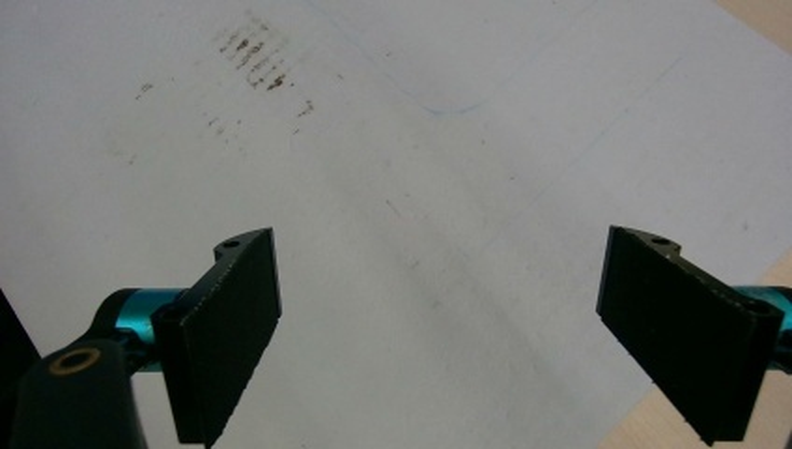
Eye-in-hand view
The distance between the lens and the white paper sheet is 27.0 centimeters.
